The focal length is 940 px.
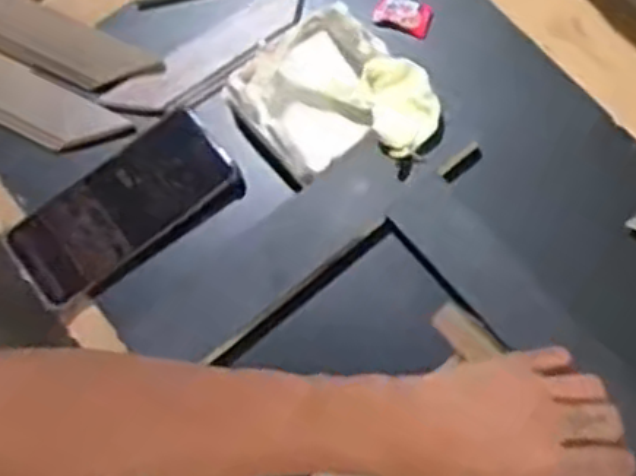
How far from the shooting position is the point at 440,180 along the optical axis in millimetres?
687

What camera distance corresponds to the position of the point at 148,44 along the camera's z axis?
30.27 inches

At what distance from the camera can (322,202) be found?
2.266ft

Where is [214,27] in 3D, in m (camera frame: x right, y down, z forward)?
(-0.081, -0.167, 0.759)

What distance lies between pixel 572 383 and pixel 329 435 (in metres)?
0.14

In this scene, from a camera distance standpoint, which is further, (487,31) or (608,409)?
(487,31)

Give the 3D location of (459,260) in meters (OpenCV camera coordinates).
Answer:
(0.102, 0.017, 0.673)

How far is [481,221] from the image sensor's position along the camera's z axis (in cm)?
67.8

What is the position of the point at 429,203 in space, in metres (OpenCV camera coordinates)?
(0.081, -0.025, 0.684)

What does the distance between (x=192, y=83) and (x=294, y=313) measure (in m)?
0.21

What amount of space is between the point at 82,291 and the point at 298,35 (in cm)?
24.9

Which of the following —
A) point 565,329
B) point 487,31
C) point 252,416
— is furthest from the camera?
point 487,31

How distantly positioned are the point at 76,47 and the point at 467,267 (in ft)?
1.16

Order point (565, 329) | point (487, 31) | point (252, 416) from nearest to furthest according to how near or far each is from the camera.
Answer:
point (252, 416) < point (565, 329) < point (487, 31)

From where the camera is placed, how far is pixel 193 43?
2.490 ft

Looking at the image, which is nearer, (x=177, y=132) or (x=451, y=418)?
(x=451, y=418)

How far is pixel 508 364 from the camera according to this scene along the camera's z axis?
512 mm

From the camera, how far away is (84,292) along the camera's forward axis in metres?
0.70

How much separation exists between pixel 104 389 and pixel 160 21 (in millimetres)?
396

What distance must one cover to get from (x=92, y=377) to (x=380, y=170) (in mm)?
298

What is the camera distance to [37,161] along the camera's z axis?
757 mm

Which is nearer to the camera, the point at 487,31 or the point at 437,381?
the point at 437,381

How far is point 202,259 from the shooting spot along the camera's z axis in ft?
2.28
